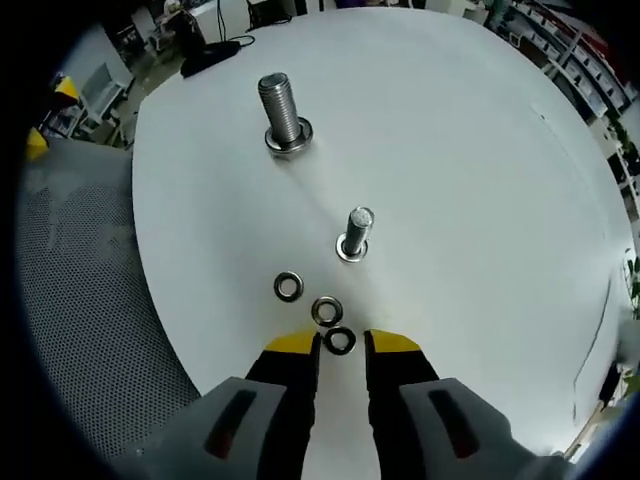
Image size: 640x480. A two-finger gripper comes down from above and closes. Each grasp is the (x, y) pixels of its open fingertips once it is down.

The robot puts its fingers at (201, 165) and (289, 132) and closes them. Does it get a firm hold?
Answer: No

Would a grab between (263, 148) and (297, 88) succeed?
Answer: Yes

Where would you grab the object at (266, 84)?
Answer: [[254, 126], [312, 107]]

